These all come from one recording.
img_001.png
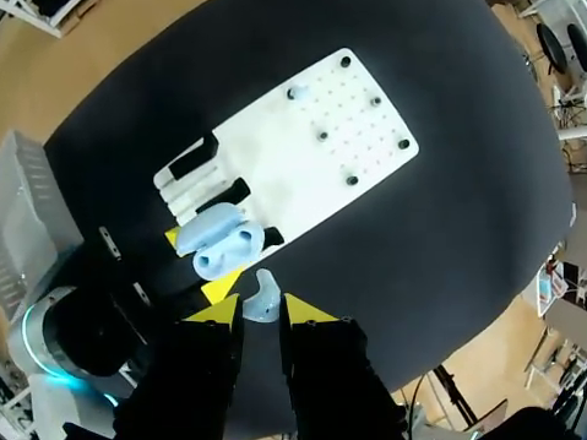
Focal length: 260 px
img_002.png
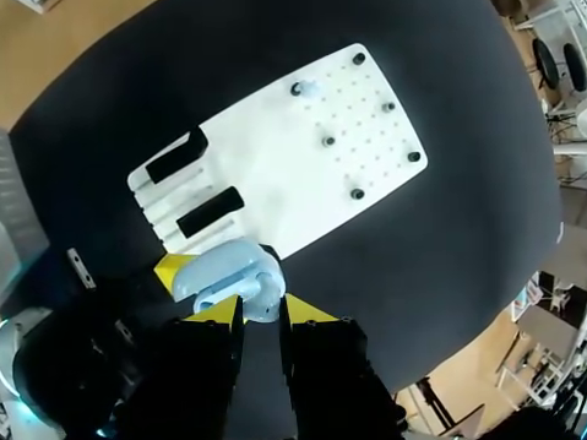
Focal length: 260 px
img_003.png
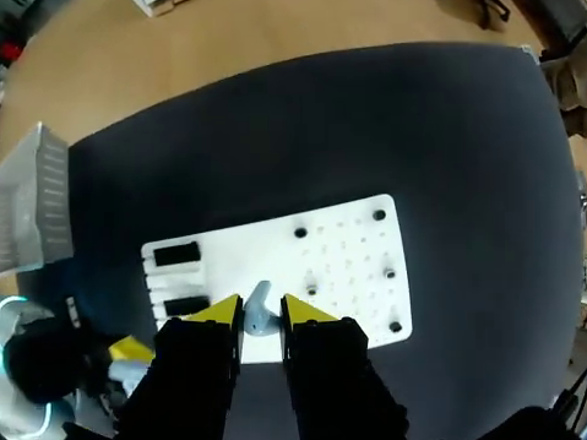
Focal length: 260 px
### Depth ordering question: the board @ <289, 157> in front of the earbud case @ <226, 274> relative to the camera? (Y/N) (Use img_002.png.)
N

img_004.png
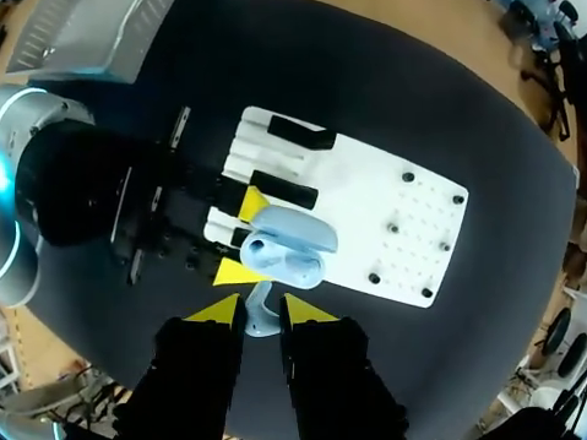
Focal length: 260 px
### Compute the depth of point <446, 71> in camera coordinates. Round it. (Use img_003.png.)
0.25 m, roughly.

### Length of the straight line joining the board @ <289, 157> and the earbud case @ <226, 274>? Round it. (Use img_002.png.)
About 0.15 m apart.

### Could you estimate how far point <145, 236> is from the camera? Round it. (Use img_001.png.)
I'd say 0.30 m.

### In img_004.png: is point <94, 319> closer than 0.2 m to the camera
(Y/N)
N

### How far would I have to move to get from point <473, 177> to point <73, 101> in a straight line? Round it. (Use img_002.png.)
approx 0.53 m

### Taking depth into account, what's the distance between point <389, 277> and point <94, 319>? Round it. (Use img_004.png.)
Around 0.43 m, point to point.

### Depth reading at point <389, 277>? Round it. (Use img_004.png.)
Point <389, 277> sits about 0.29 m away.

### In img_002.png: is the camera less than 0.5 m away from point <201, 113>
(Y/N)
Y

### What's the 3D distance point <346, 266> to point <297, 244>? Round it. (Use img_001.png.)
~0.07 m

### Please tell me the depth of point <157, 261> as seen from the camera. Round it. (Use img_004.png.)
Close to 0.29 m.

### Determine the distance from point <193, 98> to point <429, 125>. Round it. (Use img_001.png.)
Approximately 0.30 m.

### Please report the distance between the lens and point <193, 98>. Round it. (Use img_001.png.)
Its depth is about 0.28 m.

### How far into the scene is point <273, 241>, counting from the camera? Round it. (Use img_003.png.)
0.27 m.

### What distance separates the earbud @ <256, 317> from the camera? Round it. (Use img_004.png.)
0.10 m or so.

